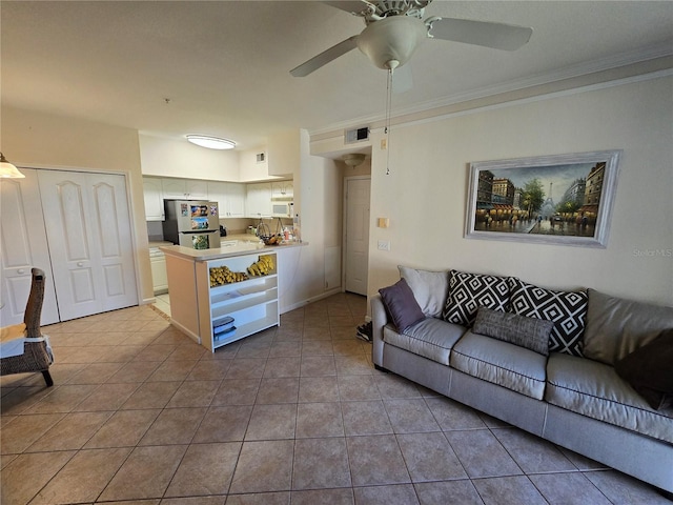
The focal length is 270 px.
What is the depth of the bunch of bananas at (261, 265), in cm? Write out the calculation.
Edge pixels: (246, 269), (275, 268)
Actual span: about 36.1 cm
Apparent span = sqrt((275 - 246)^2 + (269 - 268)^2) = 29 px
Distance from the camera = focal length * actual span / apparent span = 270 * 36.1 / 29 = 336.1 cm
